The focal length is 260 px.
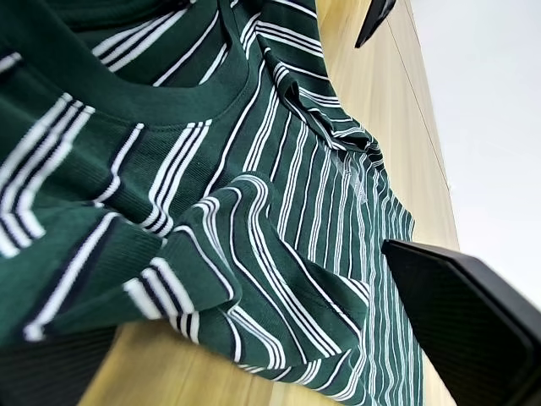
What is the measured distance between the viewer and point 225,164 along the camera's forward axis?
0.135 meters

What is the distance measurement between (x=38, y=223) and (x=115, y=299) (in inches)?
1.23

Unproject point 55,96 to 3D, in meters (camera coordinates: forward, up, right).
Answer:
(0.084, 0.040, -0.070)

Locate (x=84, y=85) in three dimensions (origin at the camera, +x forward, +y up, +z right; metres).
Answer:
(0.089, 0.046, -0.063)

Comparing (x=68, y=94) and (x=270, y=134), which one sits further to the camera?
(x=270, y=134)

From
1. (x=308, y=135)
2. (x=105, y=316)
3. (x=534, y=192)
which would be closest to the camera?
(x=105, y=316)

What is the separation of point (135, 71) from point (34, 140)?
5.1 cm

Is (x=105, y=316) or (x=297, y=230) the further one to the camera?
(x=297, y=230)

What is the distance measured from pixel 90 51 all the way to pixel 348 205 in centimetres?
21.9

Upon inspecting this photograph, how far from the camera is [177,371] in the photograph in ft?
0.336

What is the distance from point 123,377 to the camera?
8.9 centimetres

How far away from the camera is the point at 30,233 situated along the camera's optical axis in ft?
0.235

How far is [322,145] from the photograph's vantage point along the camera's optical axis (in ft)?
0.767

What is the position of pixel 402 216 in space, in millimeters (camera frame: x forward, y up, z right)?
(369, 3, 194)

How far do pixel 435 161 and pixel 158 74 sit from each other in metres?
0.651

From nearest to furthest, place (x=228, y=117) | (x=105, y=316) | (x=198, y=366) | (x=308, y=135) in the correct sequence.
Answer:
1. (x=105, y=316)
2. (x=198, y=366)
3. (x=228, y=117)
4. (x=308, y=135)

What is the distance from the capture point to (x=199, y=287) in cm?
9.2

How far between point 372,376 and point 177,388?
0.184m

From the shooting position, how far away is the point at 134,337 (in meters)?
0.094

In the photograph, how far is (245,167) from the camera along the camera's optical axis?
15.0cm

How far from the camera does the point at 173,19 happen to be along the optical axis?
4.77 inches

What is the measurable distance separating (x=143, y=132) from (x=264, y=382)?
13.6 centimetres

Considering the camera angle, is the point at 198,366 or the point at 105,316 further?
the point at 198,366
